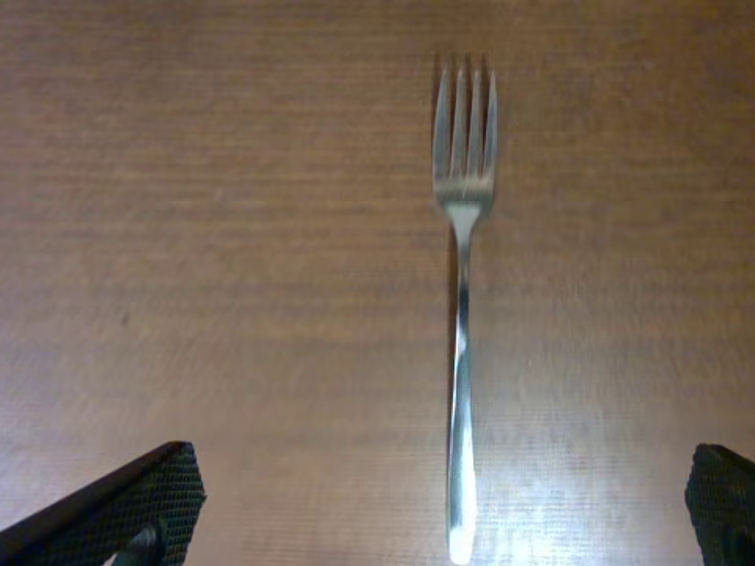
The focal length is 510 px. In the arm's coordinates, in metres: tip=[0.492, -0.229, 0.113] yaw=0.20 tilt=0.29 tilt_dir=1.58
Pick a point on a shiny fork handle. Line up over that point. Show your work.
Shiny fork handle: at (463, 505)
Going straight down, the gripper lands at: (424, 325)
Gap right in the image ~ 0.017 m
Gap up in the image ~ -0.083 m
Image right, in the arm's axes = (cos(yaw), sin(yaw)) = (cos(0.20), sin(0.20)) = (0.980, 0.199)
Image up, in the arm's axes = (-sin(yaw), cos(yaw)) = (-0.199, 0.980)
Move = gap right * image right + gap up * image up = 0.017 * (0.980, 0.199) + (-0.083) * (-0.199, 0.980) = (0.033, -0.078) m
Target = tip + move = (0.492, -0.229) + (0.033, -0.078) = (0.525, -0.307) m
Distance to move = sqrt(0.033**2 + (-0.078)**2) = 0.085 m
Already lined up (within 0.02 m)? 0.085 >= 0.02, so no
